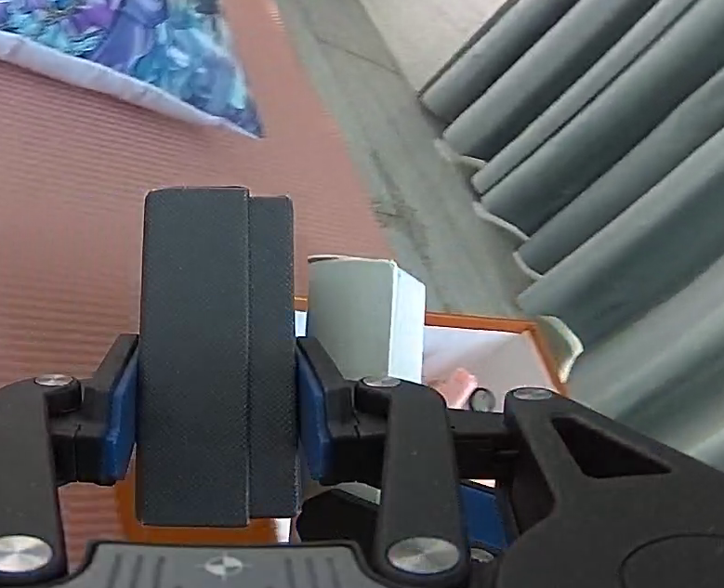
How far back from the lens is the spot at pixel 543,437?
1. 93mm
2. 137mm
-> 1.
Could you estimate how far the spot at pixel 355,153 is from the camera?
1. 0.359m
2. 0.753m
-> 2.
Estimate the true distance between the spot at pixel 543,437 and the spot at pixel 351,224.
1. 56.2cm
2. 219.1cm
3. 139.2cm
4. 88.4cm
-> 1.
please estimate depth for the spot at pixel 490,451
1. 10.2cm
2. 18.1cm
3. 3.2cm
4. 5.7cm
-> 1.
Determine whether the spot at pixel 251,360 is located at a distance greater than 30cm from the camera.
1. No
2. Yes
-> 1.
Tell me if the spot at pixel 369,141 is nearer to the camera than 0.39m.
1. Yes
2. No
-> 2.
